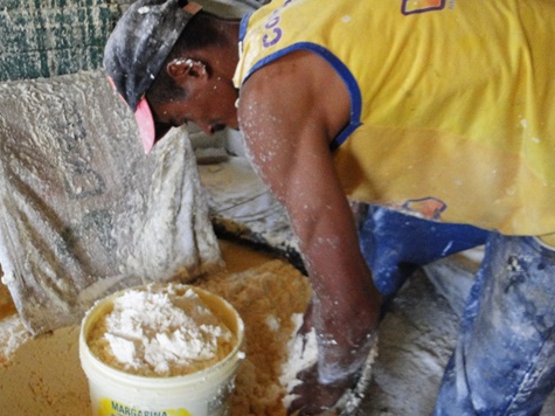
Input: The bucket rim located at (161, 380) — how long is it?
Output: 0.9 ft.
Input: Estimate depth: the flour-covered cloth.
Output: 6.4 ft.
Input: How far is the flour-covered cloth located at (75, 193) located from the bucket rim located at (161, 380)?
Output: 2.2 ft.
